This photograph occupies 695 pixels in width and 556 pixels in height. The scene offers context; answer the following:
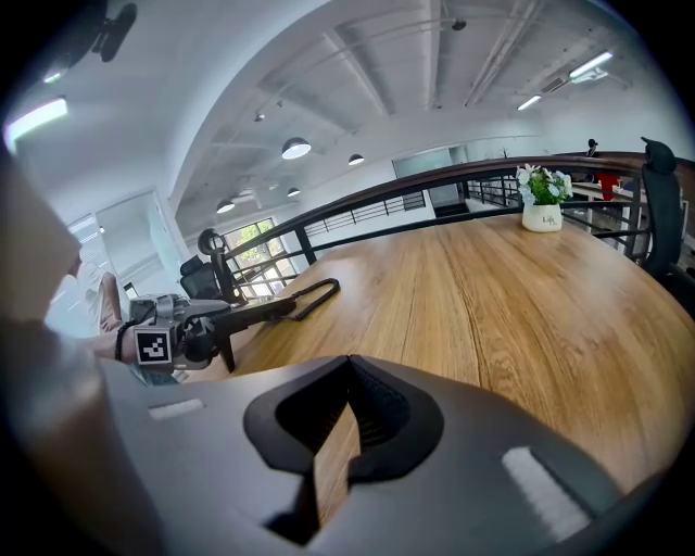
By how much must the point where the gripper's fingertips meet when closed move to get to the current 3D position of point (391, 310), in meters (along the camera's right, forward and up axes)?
(0.081, 0.180, -0.008)

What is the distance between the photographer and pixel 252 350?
30.4cm

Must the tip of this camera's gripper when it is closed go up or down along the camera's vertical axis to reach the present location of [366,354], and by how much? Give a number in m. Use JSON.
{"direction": "down", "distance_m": 0.058}

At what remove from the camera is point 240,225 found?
4465mm

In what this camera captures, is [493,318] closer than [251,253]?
Yes

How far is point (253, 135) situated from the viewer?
2699 millimetres

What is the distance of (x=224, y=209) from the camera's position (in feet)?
12.21

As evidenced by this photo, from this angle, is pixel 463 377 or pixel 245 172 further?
pixel 245 172

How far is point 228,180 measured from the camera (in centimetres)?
372.9

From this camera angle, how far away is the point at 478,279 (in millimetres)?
268

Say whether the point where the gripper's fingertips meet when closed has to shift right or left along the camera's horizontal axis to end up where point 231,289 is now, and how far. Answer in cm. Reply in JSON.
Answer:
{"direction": "left", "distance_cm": 78.5}

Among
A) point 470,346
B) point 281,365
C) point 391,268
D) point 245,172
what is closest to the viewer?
point 470,346

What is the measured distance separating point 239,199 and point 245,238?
1241mm

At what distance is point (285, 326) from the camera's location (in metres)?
0.35

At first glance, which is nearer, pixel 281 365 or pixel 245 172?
pixel 281 365

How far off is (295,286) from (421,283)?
1.330ft

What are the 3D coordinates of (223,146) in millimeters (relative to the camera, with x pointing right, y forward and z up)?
(-2716, 2438, 2781)

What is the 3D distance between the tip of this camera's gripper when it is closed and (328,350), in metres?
0.16

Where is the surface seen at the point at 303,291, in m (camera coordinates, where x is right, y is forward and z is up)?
(-0.133, 0.457, -0.044)

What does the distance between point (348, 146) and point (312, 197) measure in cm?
216.5

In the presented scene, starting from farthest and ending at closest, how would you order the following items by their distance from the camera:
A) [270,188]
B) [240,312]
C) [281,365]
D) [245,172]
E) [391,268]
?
[270,188]
[245,172]
[391,268]
[240,312]
[281,365]

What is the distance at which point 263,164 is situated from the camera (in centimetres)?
397.6

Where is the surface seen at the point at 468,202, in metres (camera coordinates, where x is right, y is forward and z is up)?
(3.304, 3.801, 2.055)

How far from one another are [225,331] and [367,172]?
6.01 metres

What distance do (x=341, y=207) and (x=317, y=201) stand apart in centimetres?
541.0

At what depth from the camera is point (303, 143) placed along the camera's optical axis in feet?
7.04

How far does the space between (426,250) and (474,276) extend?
194mm
